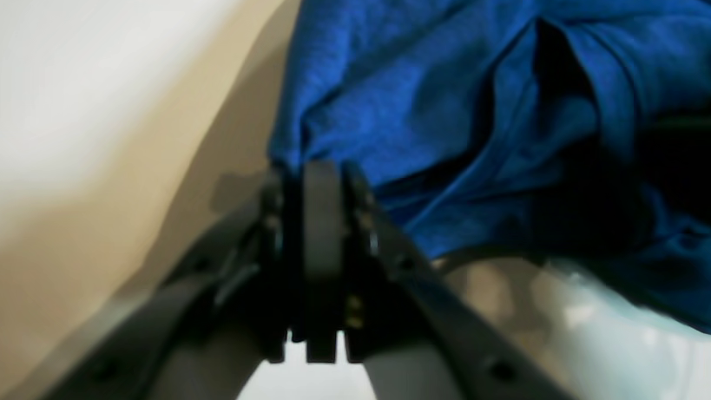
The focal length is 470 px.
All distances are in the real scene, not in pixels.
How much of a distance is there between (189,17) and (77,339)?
11.5 centimetres

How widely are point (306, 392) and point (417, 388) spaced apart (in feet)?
0.320

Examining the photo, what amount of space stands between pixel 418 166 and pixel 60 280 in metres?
0.116

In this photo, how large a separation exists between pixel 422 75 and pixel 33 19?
0.127 m

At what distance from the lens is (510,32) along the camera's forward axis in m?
0.163

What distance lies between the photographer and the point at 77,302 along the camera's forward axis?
0.453ft

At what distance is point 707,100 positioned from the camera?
179 mm

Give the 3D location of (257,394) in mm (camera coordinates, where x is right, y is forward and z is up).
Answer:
(-33, 153, -65)

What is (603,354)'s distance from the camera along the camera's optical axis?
210mm

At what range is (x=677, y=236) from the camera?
0.576 feet

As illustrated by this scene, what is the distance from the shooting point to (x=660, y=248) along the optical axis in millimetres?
176

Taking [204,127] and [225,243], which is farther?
[204,127]

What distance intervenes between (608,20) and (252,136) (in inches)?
5.25

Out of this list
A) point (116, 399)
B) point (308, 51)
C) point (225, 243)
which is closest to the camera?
point (116, 399)

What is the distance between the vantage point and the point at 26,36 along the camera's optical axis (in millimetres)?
145

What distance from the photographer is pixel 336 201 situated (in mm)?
104

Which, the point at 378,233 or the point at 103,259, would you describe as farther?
the point at 103,259

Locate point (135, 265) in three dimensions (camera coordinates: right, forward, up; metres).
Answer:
(-0.071, 0.146, -0.021)

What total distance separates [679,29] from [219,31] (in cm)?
16.3

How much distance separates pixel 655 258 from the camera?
0.178 m

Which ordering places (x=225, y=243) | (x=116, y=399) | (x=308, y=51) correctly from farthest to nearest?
(x=308, y=51)
(x=225, y=243)
(x=116, y=399)

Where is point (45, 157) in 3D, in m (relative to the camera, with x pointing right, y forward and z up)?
(-0.098, 0.140, 0.014)

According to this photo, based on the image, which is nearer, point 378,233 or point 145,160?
point 378,233
